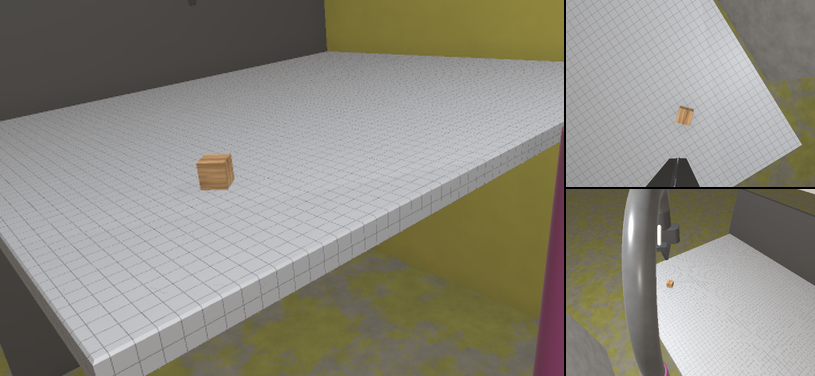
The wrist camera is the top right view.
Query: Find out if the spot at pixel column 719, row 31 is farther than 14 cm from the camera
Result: Yes
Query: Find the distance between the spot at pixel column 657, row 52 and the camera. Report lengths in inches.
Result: Approximately 11.0 in.
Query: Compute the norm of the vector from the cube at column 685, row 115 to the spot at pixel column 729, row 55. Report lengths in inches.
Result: roughly 6.3 in
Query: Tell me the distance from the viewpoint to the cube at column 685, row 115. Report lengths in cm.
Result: It's roughly 25.8 cm from the lens.
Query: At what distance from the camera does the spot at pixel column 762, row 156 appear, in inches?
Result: Its depth is about 11.6 in.
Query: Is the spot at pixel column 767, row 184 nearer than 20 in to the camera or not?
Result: No
